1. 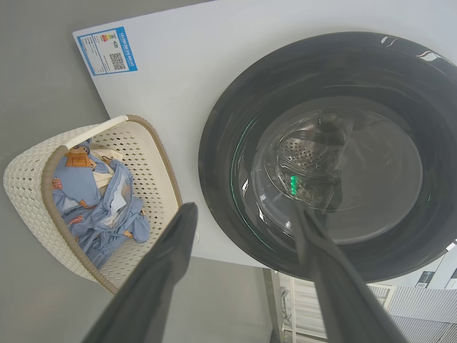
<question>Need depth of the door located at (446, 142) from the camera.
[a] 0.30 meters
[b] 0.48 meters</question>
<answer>a</answer>
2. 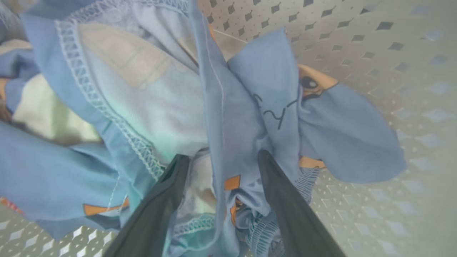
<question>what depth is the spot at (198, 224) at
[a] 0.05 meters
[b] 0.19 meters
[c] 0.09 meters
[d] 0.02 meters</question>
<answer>c</answer>
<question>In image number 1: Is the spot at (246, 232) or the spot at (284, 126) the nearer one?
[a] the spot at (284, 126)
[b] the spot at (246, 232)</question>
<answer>a</answer>
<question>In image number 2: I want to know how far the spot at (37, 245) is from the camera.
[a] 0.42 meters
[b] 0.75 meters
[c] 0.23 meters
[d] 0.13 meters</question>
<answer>d</answer>
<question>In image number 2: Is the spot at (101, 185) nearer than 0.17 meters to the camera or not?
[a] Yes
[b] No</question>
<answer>a</answer>
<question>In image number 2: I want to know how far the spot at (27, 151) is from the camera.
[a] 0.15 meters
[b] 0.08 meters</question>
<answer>b</answer>
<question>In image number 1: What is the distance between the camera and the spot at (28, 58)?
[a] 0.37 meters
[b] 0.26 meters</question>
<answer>a</answer>
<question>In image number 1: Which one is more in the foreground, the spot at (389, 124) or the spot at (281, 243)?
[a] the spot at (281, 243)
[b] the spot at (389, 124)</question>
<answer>b</answer>
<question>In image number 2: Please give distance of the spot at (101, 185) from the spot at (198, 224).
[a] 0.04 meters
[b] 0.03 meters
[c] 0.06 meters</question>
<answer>c</answer>
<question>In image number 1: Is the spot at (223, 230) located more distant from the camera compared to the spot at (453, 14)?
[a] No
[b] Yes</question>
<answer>b</answer>
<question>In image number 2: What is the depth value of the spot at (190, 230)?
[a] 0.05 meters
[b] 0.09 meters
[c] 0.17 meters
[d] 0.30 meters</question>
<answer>b</answer>
